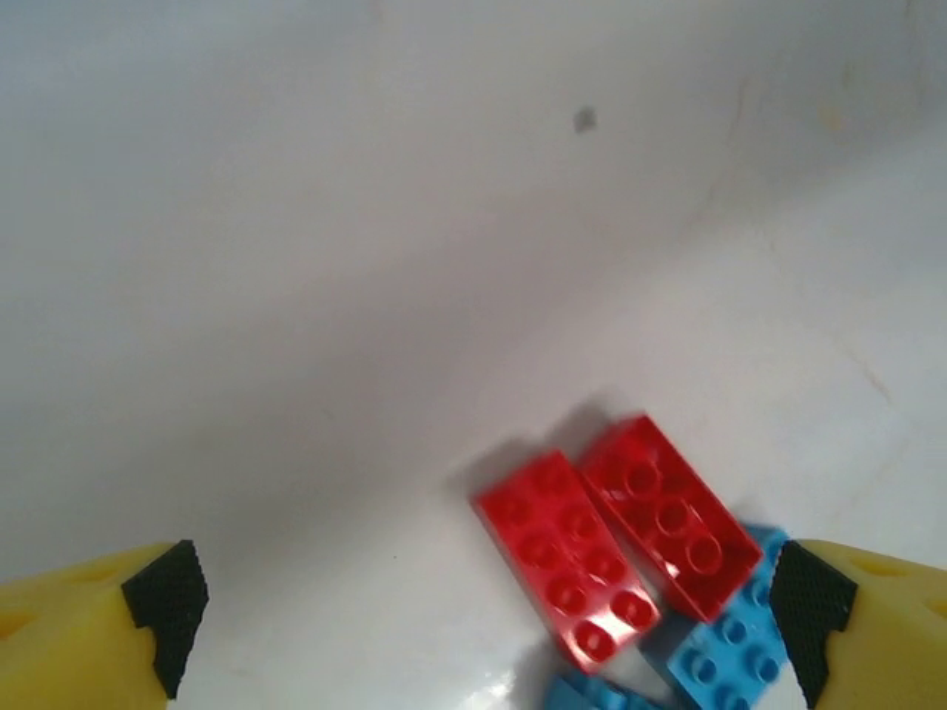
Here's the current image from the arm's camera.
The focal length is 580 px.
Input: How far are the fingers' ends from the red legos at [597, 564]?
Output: The gap is 10.2 centimeters.
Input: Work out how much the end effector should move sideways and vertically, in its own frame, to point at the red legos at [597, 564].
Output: You'd move 3.7 centimeters right and 6.7 centimeters down.
